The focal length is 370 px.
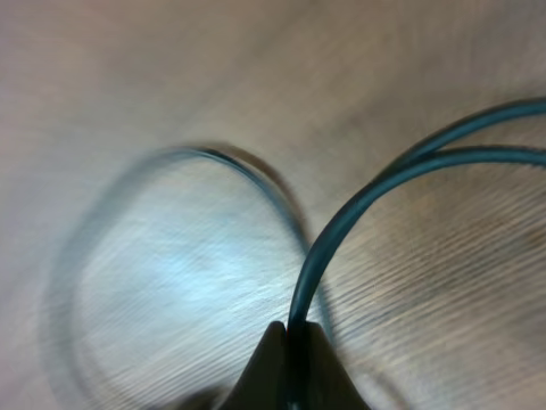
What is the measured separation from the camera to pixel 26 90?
19.3 centimetres

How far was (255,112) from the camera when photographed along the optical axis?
14.5 cm

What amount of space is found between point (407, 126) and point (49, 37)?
0.173 meters

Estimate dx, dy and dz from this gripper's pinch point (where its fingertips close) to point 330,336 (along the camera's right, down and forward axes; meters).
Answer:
(0.017, 0.017, 0.048)

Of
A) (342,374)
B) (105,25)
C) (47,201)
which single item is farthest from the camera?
(47,201)

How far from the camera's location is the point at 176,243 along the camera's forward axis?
16.7 cm

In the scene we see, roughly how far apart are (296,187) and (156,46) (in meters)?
0.086

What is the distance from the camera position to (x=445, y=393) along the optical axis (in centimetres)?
12.8

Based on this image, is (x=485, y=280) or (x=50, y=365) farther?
(x=50, y=365)

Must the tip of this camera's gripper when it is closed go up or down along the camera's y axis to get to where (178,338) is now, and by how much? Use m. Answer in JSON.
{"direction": "down", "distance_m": 0.027}

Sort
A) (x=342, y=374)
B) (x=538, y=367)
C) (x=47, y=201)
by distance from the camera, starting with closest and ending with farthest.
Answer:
1. (x=342, y=374)
2. (x=538, y=367)
3. (x=47, y=201)

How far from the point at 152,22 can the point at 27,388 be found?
0.707 feet

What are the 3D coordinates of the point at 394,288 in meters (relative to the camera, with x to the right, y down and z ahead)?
(0.044, 0.030, 0.131)

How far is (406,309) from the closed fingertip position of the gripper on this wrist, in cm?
5.5

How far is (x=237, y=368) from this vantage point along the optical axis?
0.533 ft

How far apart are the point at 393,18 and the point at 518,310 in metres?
0.105

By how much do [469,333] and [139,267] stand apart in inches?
5.60

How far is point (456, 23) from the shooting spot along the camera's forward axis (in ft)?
0.371

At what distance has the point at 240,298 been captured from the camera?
0.157 meters

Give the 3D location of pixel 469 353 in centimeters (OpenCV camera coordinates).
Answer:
(6.8, 5.2, 12.3)

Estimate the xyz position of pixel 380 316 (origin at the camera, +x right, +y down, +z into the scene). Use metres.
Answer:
(0.040, 0.041, 0.134)

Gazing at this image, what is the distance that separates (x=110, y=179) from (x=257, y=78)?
87 mm

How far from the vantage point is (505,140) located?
0.366 feet

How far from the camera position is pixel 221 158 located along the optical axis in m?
0.153

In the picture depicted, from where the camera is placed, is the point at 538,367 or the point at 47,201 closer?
the point at 538,367

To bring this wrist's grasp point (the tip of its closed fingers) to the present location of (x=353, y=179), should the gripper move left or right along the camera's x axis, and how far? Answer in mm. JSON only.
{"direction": "right", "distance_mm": 23}

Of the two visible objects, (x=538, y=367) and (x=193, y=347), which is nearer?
(x=538, y=367)
